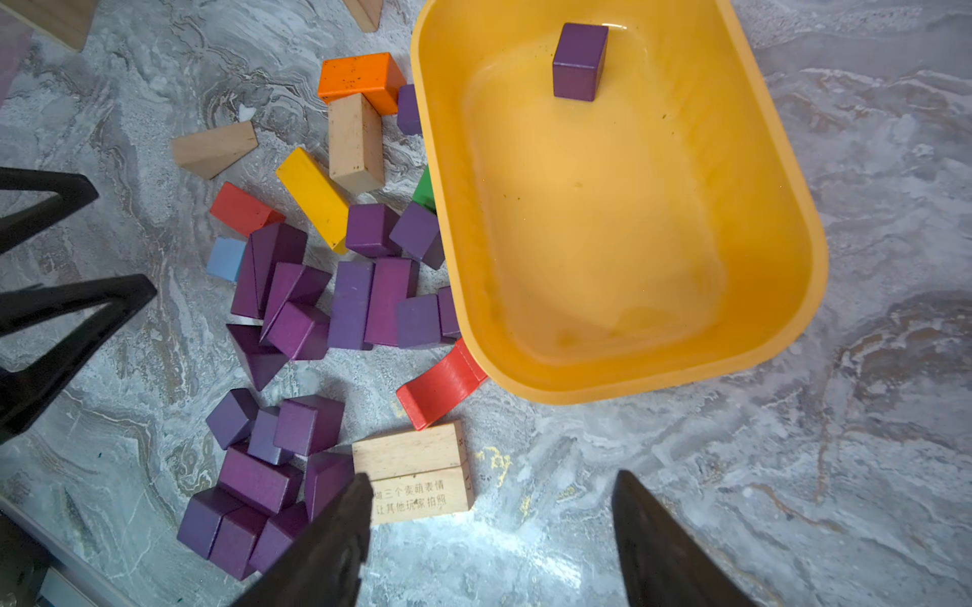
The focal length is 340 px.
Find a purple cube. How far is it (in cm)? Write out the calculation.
Position in the image: (578, 59)
Opposite edges: (554, 58), (603, 64)
Size in the image = √((603 - 554)² + (64 - 58)²) = 49 px
Physical size ≈ 3.1 cm
Distance = focal length × physical size / size in the image = 340 × 3.1 / 49 = 21.5 cm
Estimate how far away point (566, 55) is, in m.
0.218
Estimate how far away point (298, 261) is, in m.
0.278
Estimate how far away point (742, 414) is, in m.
0.196
